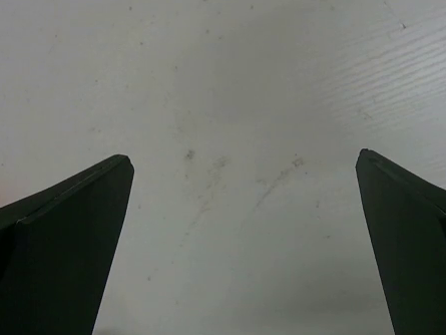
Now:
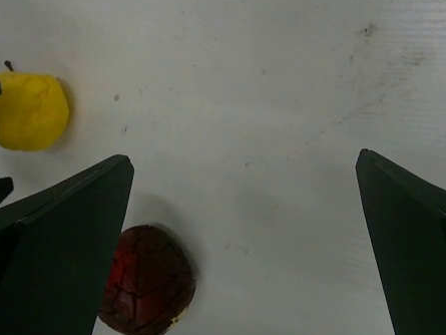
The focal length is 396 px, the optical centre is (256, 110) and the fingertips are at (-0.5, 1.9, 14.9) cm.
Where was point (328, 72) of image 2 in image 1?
[176, 191]
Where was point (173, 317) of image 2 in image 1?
out of view
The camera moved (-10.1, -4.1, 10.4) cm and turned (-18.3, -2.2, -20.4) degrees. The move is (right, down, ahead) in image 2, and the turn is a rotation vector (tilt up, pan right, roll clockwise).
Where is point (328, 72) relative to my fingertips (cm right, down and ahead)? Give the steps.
In image 1: (176, 191)
Lens distortion: small
Corrected for the turn = (176, 191) rotated by (18.3, 2.2, 20.4) degrees = (191, 36)
Parallax in x = 191 − 328 = -137 px
Pixels from centre = 191 − 256 = -65 px
Depth = (focal length × move right − pixels from centre × move ahead) / parallax = (396 × (-10.1) − (-65) × 10.4) / (-137) = (-3999.6 − (-676)) / (-137) = -3323.6 / (-137) = 24.3 cm
Right of the camera = (x − centre x) × depth / focal length = (328 − 256) × 24.3 / 396 = 4.4 cm
Down from the camera = (y − centre y) × depth / focal length = (72 − 110) × 24.3 / 396 = -2.3 cm
From the fingertips = (right, down, depth) − fingertips = (4.4, -2.3, 24.3) − (-0.5, 1.9, 14.9) = (4.9, -4.2, 9.4) cm
Between the fingers? no
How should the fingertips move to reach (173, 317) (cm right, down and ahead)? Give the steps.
In image 1: out of view, so can't triangulate
Estimated depth ≈ 25.1 cm
Right of the camera = (x − centre x) × depth / focal length = (173 − 256) × 25.1 / 396 = -5.3 cm
Down from the camera = (y − centre y) × depth / focal length = (317 − 110) × 25.1 / 396 = 13.1 cm
From the fingertips = (right, down, depth) − fingertips = (-5.3, 13.1, 25.1) − (-0.5, 1.9, 14.9) = (-4.8, 11.2, 10.2) cm
Between the fingers? no
